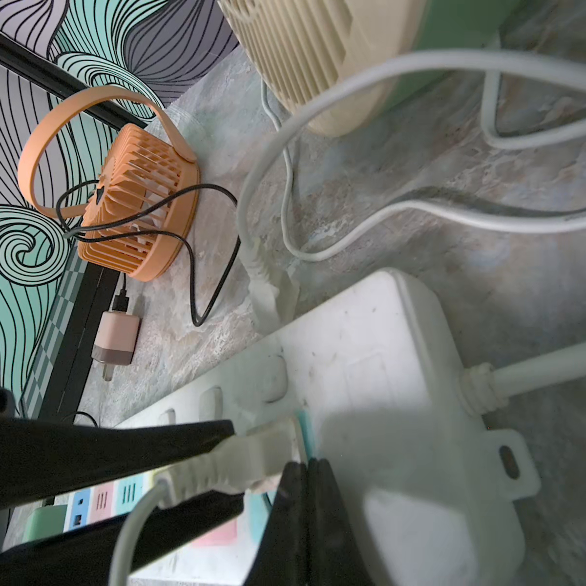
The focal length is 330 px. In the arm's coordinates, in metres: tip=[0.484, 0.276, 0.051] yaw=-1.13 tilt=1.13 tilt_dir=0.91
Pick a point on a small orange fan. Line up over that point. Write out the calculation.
Small orange fan: pixel (147, 169)
Going straight down, the gripper lands at: (302, 476)
Offset right in the picture ≈ -0.169 m
Offset up in the picture ≈ 0.218 m
Picture right, in the arm's axes = (cos(yaw), sin(yaw)) = (cos(-1.13), sin(-1.13)) = (0.427, -0.904)
Picture up, in the arm's axes = (-sin(yaw), cos(yaw)) = (0.904, 0.427)
Move = offset right × picture right + offset up × picture up = -0.169 × (0.427, -0.904) + 0.218 × (0.904, 0.427) = (0.125, 0.246) m
Target = tip + move = (0.484, 0.276) + (0.125, 0.246) = (0.609, 0.522) m
Distance to move = √(0.125² + 0.246²) = 0.276 m
Lined up to begin with (within 0.02 m)? 0.276 ≥ 0.02, so no
